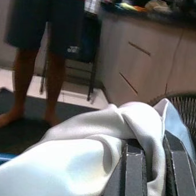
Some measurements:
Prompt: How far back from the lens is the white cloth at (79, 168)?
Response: Around 8.6 cm.

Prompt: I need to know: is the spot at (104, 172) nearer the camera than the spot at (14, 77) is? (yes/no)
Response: Yes.

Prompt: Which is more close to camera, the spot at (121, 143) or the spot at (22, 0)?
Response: The spot at (121, 143).

